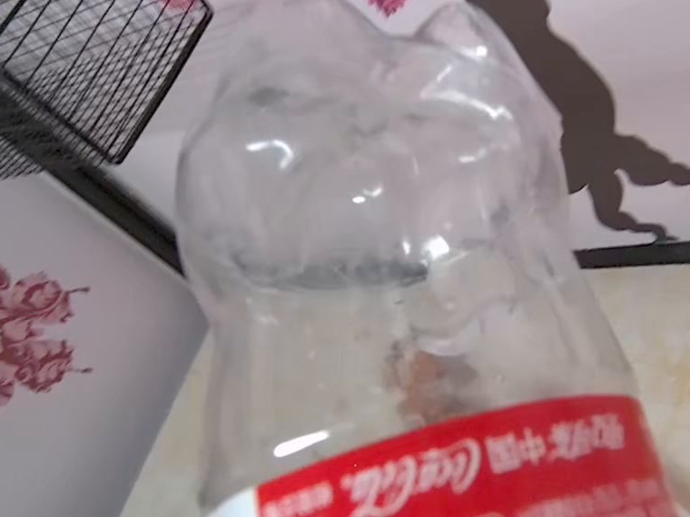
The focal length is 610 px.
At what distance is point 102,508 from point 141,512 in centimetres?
9.3

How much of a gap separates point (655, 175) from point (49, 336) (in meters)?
0.694

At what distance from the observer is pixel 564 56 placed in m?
0.477

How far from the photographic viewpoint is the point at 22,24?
65.9 cm

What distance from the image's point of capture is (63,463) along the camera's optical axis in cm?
80.7

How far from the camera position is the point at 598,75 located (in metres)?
0.476

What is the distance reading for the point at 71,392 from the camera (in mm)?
824

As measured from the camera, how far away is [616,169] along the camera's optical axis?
1.757 ft

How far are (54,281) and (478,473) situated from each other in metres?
0.840

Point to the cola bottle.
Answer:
[400,325]

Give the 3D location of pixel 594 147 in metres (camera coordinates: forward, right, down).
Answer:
(0.529, 0.227, -0.097)

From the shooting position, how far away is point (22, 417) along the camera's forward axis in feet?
2.583

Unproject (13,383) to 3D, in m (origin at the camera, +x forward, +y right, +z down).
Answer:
(0.785, -0.346, 0.134)

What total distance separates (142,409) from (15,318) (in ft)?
0.566

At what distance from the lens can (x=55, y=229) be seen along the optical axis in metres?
0.835
